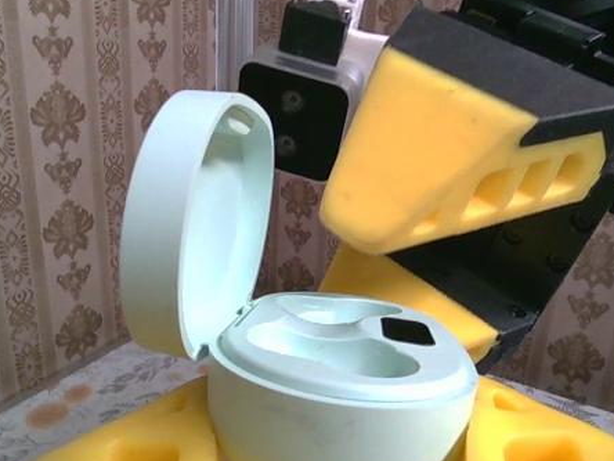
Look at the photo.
**What depth does the camera see the pale charging case at (x=325, y=420) at?**
About 68 millimeters from the camera.

**Which has the larger distance to the camera, point (x=418, y=83) or point (x=62, y=395)?**
Point (x=62, y=395) is farther.

**I'd like to know the distance between point (x=497, y=82) and point (x=62, y=395).**
Roughly 632 millimeters in a straight line.

**Please compare point (x=497, y=82) and point (x=447, y=363) and say which is nearer to the camera.**
Point (x=447, y=363) is nearer.

**How far from the camera would you say point (x=356, y=241) is?**
100 millimeters.

**Can you tell if point (x=307, y=248) is more than 630 millimeters away from the camera?**
Yes.

